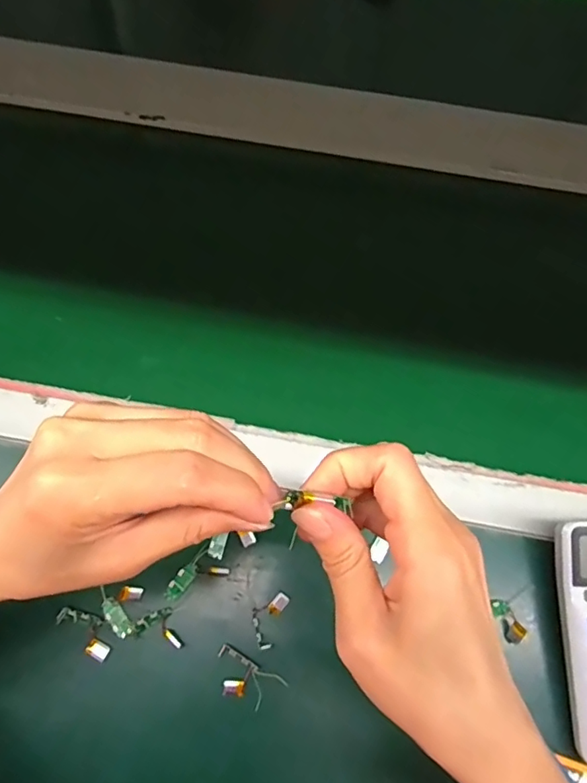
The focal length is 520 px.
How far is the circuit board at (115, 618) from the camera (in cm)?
37.7
